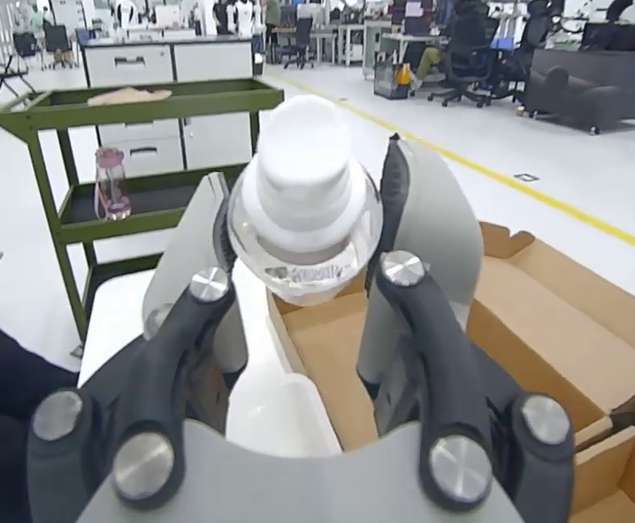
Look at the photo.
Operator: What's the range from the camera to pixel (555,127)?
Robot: Approx. 3.174 m
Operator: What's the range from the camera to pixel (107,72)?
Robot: Approx. 1.615 m
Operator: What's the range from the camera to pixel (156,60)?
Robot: Approx. 1.632 m
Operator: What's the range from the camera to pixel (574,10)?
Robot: Approx. 3.447 m
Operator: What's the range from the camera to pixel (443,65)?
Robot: Approx. 4.051 m
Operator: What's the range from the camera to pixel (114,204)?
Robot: Approx. 1.232 m
